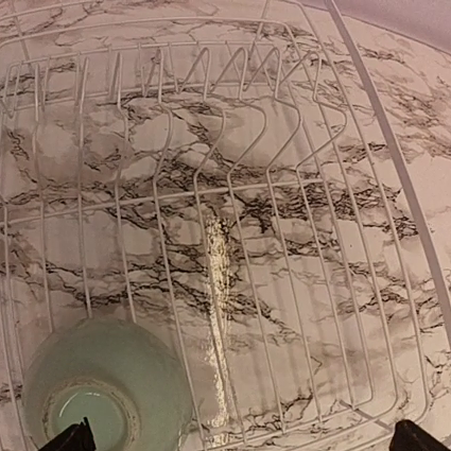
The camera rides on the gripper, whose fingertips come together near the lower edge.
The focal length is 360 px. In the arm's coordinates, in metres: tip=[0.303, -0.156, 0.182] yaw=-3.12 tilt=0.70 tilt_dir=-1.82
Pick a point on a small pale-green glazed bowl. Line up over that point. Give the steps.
Small pale-green glazed bowl: pixel (102, 370)
Spot straight below the gripper: (192, 386)
Gap right in the image ≈ -0.055 m
Gap up in the image ≈ 0.016 m
Image right, in the arm's axes = (cos(yaw), sin(yaw)) = (cos(-3.12), sin(-3.12)) = (-1.000, -0.022)
Image up, in the arm's axes = (-sin(yaw), cos(yaw)) = (0.022, -1.000)
Move = gap right × image right + gap up × image up = -0.055 × (-1.000, -0.022) + 0.016 × (0.022, -1.000) = (0.055, -0.015) m
Goal = tip + move = (0.303, -0.156) + (0.055, -0.015) = (0.358, -0.171) m
Distance to move = √(0.055² + (-0.015)²) = 0.057 m
Lined up already (within 0.02 m)? 0.057 ≥ 0.02, so no
